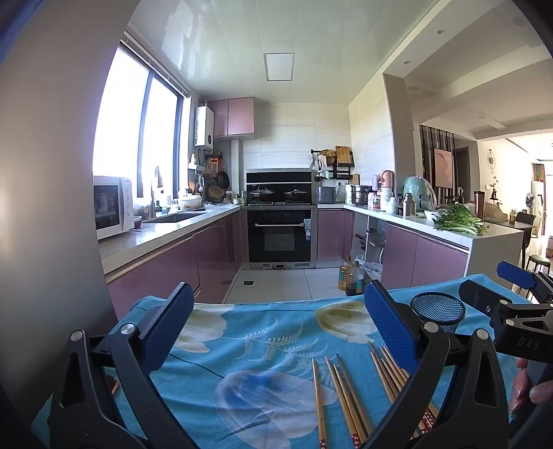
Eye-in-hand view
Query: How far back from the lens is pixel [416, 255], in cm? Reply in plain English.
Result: Measured from the camera, pixel [416, 255] is 100.5 cm away.
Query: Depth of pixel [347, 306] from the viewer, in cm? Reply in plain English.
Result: Pixel [347, 306] lies at roughly 39.2 cm from the camera.
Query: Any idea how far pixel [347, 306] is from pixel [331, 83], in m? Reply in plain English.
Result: Taking depth into account, pixel [347, 306] and pixel [331, 83] are 2.593 m apart.
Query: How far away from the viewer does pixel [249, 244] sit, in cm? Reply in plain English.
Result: The camera is separated from pixel [249, 244] by 255.0 cm.
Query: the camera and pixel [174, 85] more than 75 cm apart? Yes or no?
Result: yes
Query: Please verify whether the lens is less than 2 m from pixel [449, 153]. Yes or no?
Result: no
